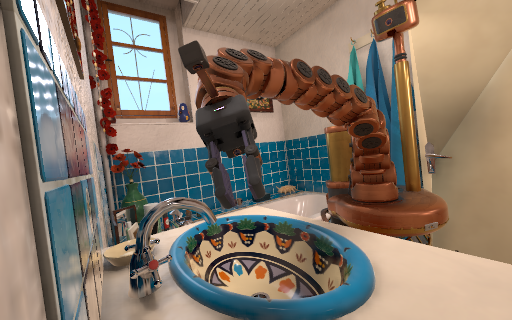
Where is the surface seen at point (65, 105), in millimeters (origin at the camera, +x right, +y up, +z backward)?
(-220, 63, -252)

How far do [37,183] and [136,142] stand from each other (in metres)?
1.83

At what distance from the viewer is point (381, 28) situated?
85.3cm

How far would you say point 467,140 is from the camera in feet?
4.14

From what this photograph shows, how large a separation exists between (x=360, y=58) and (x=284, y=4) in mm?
791

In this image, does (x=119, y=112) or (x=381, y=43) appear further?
(x=119, y=112)

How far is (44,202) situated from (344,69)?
2159 mm

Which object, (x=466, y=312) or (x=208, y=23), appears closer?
(x=466, y=312)

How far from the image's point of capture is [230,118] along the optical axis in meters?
0.27

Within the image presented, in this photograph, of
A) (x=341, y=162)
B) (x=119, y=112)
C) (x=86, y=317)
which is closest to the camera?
(x=86, y=317)

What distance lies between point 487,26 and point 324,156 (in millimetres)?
1342

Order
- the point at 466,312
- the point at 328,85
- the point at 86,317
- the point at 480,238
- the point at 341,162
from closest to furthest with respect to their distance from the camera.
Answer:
the point at 86,317, the point at 466,312, the point at 328,85, the point at 341,162, the point at 480,238

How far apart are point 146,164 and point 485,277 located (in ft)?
6.28

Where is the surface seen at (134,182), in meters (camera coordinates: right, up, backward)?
(-0.961, -0.178, -1.727)

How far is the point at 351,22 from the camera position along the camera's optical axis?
1.82m

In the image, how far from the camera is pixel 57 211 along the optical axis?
0.15 meters

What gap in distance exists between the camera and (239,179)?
225.9 cm

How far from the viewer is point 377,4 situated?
859mm

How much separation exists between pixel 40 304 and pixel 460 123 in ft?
5.83

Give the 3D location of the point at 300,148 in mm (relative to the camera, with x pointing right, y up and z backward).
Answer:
(498, 129, -2443)

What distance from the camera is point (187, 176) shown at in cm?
196.1

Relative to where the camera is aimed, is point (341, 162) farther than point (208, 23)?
No

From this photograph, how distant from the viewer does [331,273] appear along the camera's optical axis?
17.24 inches
